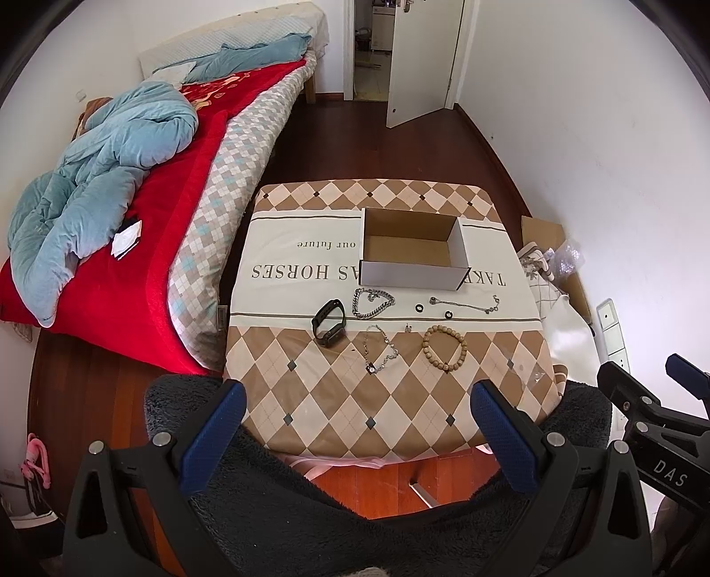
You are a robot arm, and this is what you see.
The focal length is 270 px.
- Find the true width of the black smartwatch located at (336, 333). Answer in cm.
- 5.4 cm
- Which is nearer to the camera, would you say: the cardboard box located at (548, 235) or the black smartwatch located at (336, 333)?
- The black smartwatch
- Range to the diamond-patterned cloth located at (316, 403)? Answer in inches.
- 14.7 in
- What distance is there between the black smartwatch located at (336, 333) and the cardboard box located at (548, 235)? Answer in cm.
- 93.4 cm
